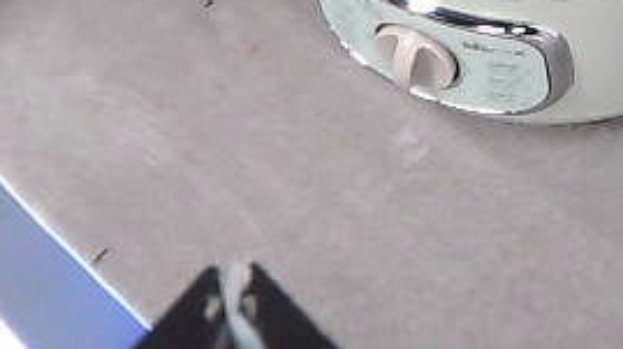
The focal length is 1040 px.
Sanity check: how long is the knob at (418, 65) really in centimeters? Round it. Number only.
4

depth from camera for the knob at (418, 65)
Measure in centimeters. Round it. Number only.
46

